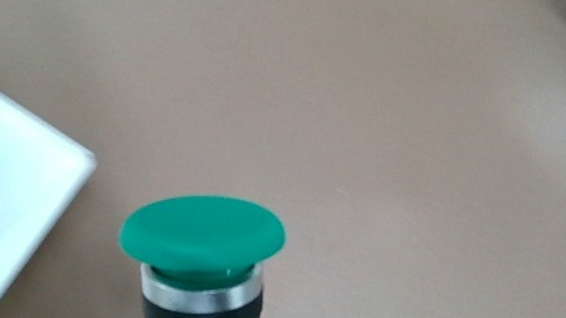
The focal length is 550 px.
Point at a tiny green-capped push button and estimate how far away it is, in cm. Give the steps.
Pixel: (203, 242)
Endpoints: (119, 242), (283, 242)
Size in the image = 283 - 119 = 164 px
Actual size ≈ 3.9 cm
Depth = focal length × actual size / size in the image = 550 × 3.9 / 164 = 13.1 cm
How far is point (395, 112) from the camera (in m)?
0.428
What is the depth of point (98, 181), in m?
0.402
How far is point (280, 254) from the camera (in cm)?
40.2
